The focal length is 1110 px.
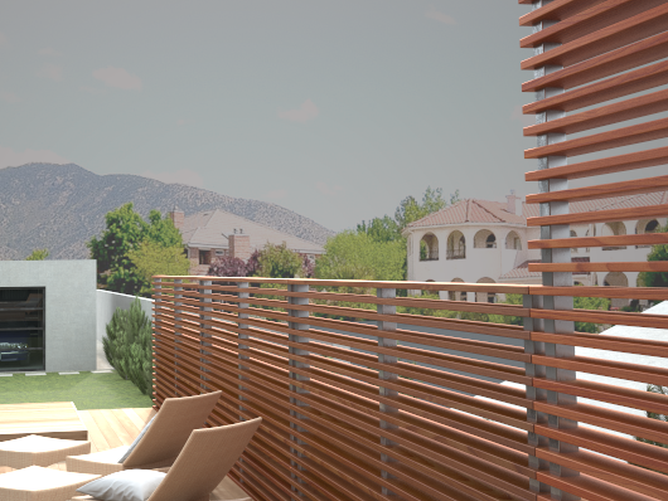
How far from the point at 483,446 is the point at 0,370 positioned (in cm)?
2437

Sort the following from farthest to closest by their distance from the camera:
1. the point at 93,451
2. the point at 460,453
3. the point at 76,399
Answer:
the point at 76,399 → the point at 93,451 → the point at 460,453

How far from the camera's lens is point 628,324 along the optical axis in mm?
3647

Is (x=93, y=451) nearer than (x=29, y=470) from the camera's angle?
No

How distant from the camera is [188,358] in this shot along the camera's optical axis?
11.9 m

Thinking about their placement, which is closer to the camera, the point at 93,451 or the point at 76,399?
the point at 93,451

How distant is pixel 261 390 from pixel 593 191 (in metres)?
5.17

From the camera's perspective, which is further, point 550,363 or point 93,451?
point 93,451

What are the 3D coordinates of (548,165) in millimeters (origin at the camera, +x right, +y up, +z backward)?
(792, 319, -4199)

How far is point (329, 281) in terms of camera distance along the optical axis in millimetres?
6813

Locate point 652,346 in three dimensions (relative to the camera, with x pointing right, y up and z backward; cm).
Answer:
(96, -29, -352)

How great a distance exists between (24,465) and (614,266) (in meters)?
6.96

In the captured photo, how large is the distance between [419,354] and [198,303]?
6086 millimetres

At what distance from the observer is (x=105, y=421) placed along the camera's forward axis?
1348 cm

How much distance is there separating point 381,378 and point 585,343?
2.25m

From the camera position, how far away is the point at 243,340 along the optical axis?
30.4 feet

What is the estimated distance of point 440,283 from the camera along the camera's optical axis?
16.8 feet

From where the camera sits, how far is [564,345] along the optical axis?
420cm

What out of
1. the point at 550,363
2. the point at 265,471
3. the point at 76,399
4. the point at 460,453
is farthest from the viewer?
the point at 76,399

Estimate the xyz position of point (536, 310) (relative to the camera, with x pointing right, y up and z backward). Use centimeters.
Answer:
(75, -22, -424)

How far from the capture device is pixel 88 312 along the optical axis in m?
28.0

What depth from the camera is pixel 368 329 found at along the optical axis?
6.13m

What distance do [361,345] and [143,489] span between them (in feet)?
6.76
